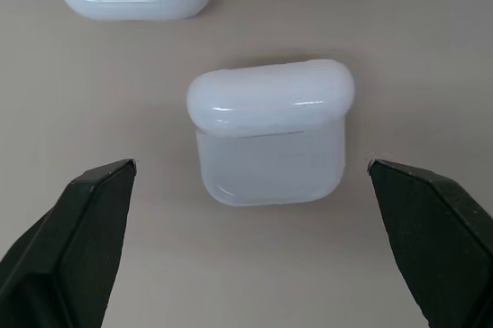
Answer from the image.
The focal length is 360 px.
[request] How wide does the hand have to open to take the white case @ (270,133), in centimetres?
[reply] Width-wise, the white case @ (270,133) comes in at 5.0 centimetres.
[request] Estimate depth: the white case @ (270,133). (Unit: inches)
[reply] Along the camera's viewing axis, the white case @ (270,133) is 4.4 inches out.
